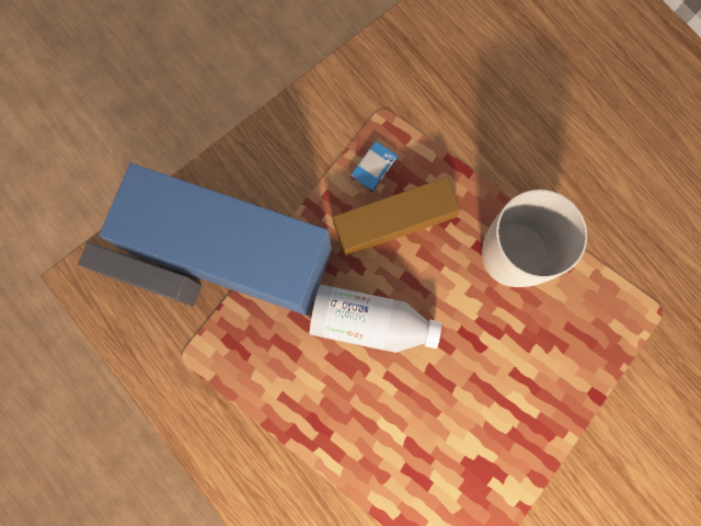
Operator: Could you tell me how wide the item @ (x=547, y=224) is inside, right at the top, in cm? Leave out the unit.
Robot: 8.7
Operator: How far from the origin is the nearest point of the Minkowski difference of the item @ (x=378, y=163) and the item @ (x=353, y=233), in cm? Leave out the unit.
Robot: 2.0
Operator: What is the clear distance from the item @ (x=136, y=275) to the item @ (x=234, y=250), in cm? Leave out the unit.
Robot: 0.8
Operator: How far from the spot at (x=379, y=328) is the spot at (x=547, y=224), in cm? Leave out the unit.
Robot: 22.7
